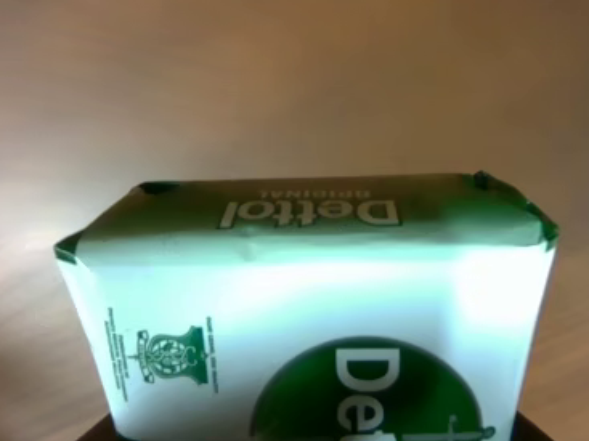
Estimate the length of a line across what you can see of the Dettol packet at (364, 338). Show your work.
Actual size ≈ 5.1 cm
Endpoints: (91, 346), (531, 334)
Apparent size = √((531 − 91)² + (346 − 334)²) = 440 px
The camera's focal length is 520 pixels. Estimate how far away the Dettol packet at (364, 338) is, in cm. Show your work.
Distance from the camera = focal length × actual size ÷ apparent size = 520 × 5.1 ÷ 440 = 6.0 cm
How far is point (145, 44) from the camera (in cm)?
23.1
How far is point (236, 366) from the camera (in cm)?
6.1
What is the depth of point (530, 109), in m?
0.202
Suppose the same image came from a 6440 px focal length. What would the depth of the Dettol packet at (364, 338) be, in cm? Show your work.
Distance from the camera = focal length × actual size ÷ apparent size = 6440 × 5.1 ÷ 440 = 74.6 cm
